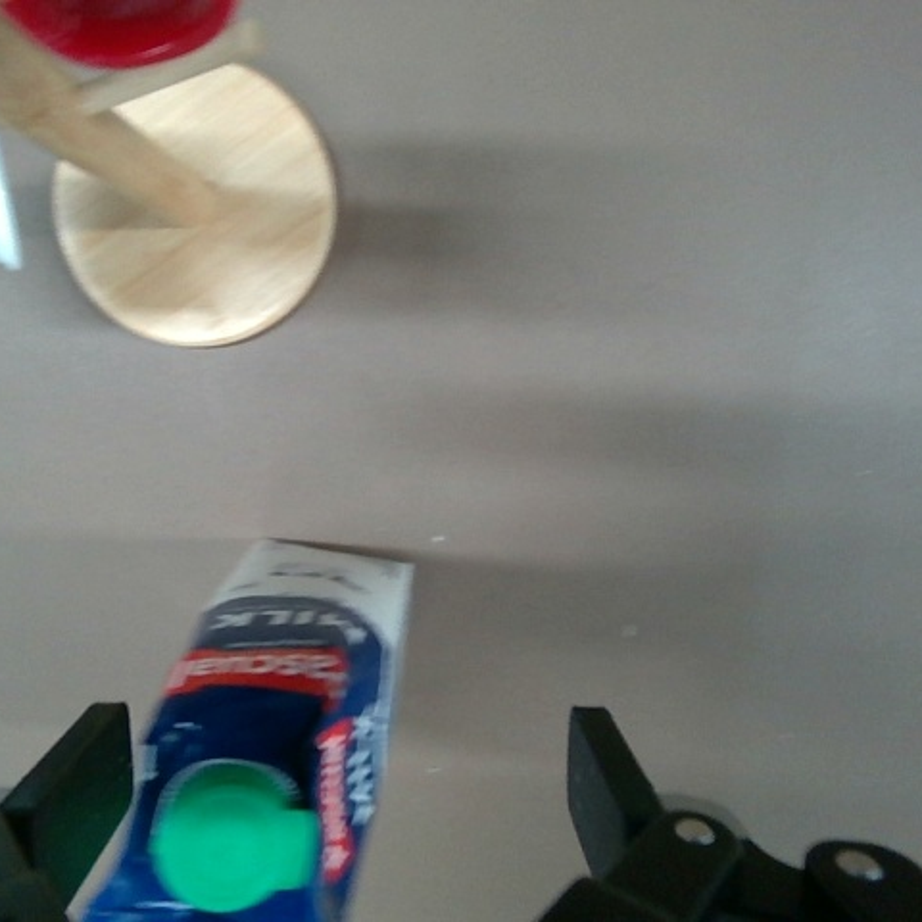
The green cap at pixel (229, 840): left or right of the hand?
left

